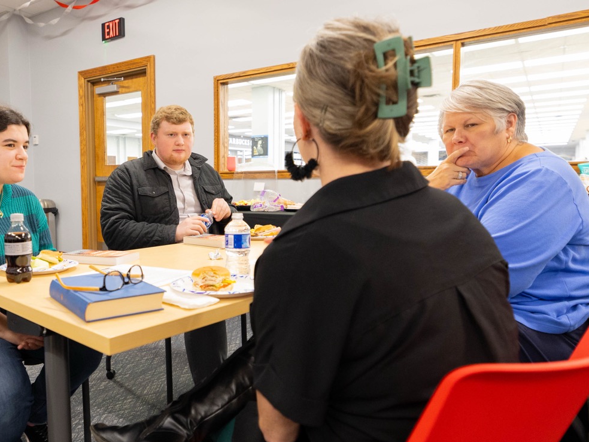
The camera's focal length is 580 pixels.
The blue hardcover book at (x=105, y=298) appears at a camera distance of 46.1 in.
The white napkin at (x=187, y=299) appears at a camera distance of 51.9 in.
The white paper plate at (x=236, y=291) appears at a camera distance of 53.2 in.
The green hair clip at (x=403, y=76) appears at a camera distance of 37.2 in.
The eyeglasses at (x=109, y=280) appears at a camera distance of 50.0 in.
The spot at pixel (x=551, y=197) appears at a camera distance of 59.5 in.
The camera sees the spot at pixel (x=297, y=329) at a depth of 34.7 in.
